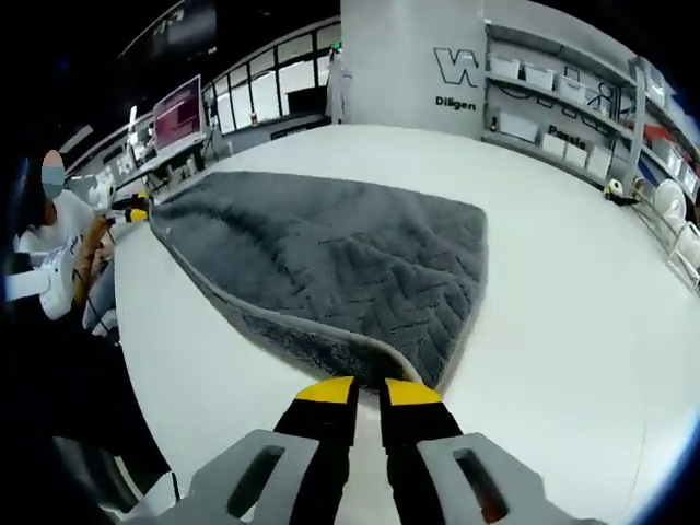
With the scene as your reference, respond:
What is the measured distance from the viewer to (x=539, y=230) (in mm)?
263

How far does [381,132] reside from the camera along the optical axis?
81.0 centimetres

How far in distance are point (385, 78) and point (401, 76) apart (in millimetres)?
198

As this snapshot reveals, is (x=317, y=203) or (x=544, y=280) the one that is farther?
(x=317, y=203)

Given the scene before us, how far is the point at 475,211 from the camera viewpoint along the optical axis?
0.281m

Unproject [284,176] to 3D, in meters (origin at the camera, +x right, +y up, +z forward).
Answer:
(-0.152, 0.191, 0.418)

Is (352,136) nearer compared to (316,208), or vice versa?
(316,208)

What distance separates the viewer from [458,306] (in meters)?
0.167

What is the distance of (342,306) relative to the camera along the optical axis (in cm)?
17.2

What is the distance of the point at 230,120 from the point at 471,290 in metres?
6.774

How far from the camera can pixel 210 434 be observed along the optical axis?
10.1 cm

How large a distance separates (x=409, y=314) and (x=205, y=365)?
16.4 cm

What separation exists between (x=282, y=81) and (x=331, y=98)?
7.431 ft

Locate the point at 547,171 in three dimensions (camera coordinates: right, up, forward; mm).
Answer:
(654, 354, 555)

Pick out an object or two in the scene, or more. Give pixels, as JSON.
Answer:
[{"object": "person", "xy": [55, 241]}]

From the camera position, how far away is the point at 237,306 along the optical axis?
0.179 metres

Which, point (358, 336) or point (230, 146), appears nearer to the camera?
point (358, 336)

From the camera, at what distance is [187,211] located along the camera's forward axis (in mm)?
324
